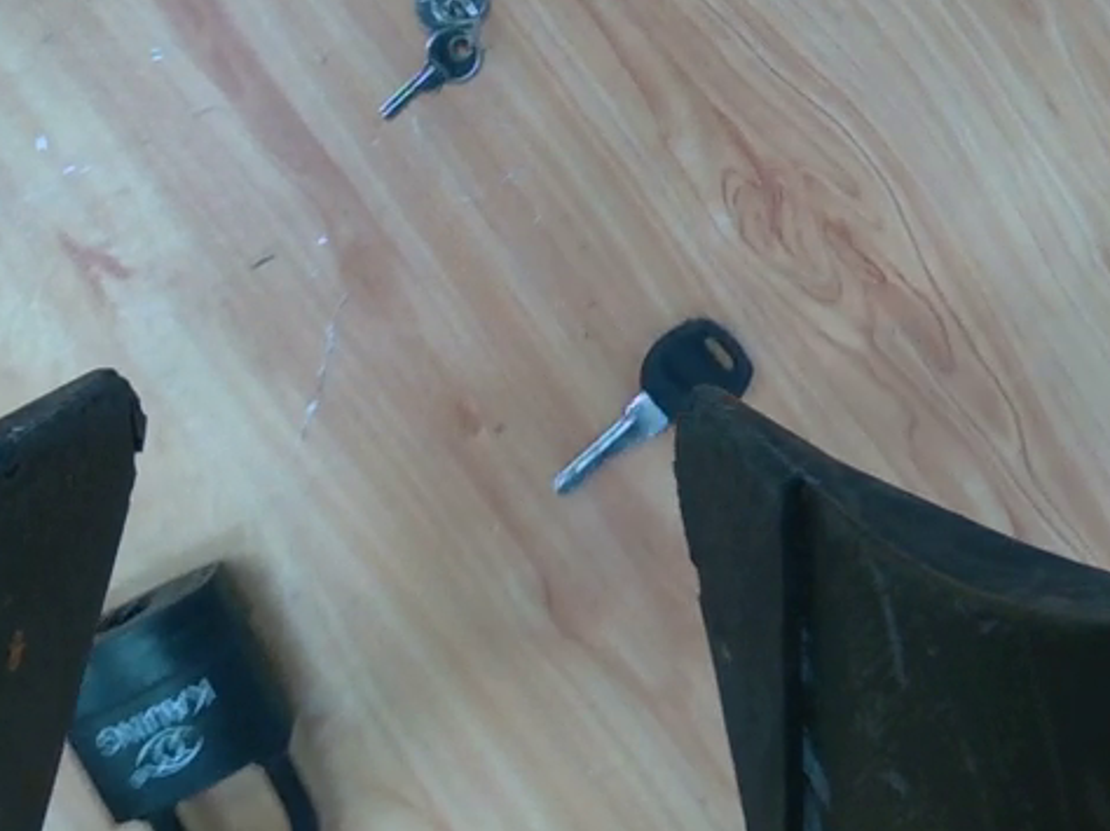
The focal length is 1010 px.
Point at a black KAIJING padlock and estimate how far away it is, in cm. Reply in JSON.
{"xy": [179, 717], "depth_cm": 25.3}
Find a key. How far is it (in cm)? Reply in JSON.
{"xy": [696, 354], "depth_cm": 27.3}
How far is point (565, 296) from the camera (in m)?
0.277
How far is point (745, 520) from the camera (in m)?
0.114
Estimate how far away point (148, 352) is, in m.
0.279
